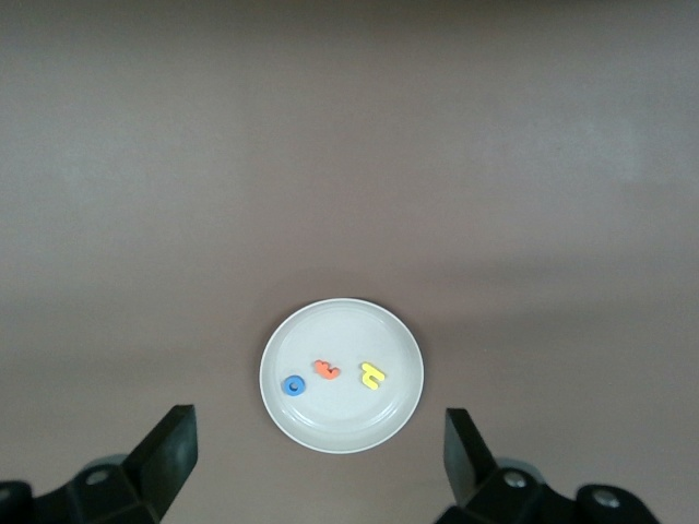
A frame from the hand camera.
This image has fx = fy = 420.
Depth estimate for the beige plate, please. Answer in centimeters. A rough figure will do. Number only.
53

